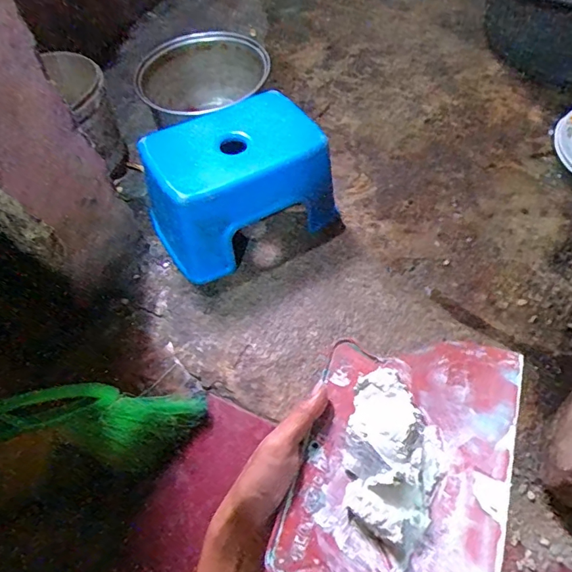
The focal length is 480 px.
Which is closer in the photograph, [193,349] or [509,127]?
[193,349]

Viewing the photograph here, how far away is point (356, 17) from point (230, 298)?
33.14 inches

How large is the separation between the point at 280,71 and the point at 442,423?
0.866 metres

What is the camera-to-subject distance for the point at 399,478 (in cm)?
30.8

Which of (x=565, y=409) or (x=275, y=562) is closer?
(x=275, y=562)

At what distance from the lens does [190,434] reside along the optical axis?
2.045ft

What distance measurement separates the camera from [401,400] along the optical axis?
13.65 inches

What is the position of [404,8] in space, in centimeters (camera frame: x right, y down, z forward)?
(29.4, -68.9, 120.0)

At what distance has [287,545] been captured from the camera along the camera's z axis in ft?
1.070

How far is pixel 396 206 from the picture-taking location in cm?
83.0

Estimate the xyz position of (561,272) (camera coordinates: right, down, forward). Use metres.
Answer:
(0.434, -0.021, 0.760)

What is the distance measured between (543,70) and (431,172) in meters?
0.379

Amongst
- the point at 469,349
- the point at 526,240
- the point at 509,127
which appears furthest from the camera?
the point at 509,127

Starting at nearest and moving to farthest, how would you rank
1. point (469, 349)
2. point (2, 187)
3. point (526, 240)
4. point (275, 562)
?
point (275, 562) → point (469, 349) → point (2, 187) → point (526, 240)

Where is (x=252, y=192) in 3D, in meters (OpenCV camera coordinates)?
(-0.049, -0.138, 0.711)

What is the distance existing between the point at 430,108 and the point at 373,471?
0.807m

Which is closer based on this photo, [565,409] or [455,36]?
[565,409]

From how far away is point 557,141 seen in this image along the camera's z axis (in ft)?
2.840

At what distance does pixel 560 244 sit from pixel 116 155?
803mm

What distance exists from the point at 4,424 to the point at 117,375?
0.592ft

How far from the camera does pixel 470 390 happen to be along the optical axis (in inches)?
14.05

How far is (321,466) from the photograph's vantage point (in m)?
0.348

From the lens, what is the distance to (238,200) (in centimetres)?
70.3
